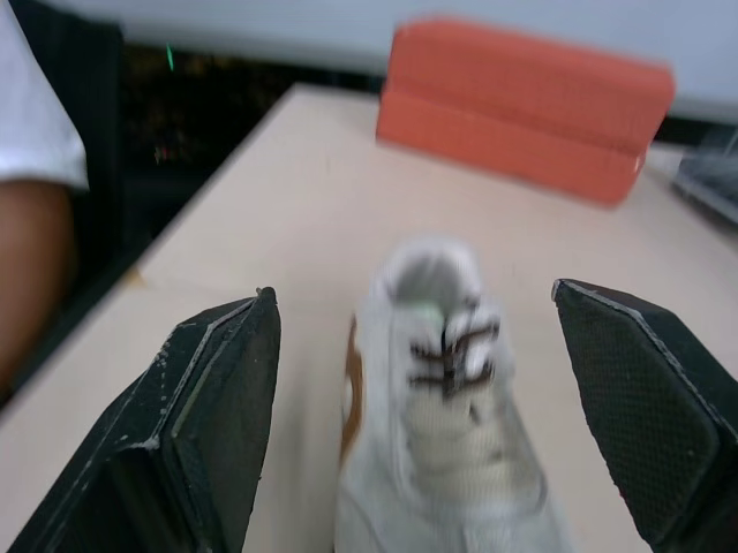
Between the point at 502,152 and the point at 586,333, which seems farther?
the point at 502,152

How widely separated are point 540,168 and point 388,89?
0.16 m

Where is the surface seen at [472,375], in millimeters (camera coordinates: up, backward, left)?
(-35, -153, -33)

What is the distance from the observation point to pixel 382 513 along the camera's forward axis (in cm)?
14.2

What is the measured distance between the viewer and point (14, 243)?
0.34 meters

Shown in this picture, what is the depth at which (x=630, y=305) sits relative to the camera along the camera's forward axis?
79 millimetres

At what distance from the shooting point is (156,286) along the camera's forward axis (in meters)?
0.25

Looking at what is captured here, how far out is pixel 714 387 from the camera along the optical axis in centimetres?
6.1

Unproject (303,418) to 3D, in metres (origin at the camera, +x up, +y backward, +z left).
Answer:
(-0.059, -0.180, 0.028)

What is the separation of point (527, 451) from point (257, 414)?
9.4 cm

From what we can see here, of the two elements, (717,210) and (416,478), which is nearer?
(416,478)

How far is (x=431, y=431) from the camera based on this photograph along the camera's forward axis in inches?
5.95

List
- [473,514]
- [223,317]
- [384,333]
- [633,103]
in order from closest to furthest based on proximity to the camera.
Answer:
[223,317]
[473,514]
[384,333]
[633,103]

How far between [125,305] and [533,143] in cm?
35.1

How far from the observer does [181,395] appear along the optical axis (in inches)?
2.43

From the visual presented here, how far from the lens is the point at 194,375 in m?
0.07

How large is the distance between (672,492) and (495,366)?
0.09 metres

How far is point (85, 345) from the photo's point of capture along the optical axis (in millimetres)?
213

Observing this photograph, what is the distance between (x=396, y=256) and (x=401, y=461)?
0.322 feet

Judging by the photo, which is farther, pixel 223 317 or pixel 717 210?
pixel 717 210

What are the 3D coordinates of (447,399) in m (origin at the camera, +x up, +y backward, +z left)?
(-0.043, -0.155, -0.025)

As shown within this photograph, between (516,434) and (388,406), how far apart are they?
44 millimetres

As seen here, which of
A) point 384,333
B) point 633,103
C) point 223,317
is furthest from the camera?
point 633,103
